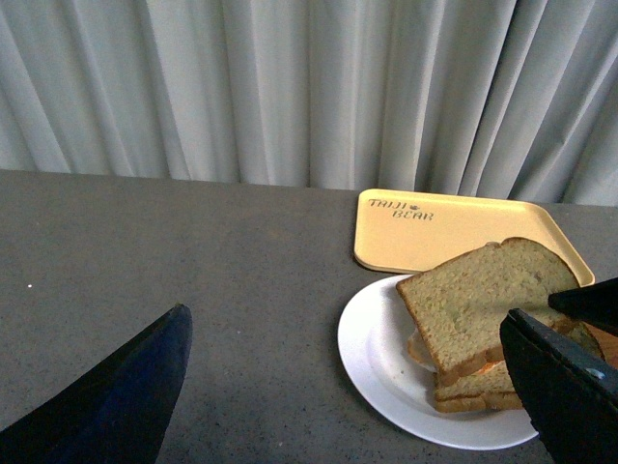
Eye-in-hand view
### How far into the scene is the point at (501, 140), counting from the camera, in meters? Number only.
0.625

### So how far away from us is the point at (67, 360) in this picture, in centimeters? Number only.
38.0

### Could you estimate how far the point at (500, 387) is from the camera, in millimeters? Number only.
311

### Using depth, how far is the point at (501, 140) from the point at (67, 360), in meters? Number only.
0.668

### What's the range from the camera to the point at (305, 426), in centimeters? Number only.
32.1

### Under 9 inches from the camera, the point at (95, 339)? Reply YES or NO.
NO

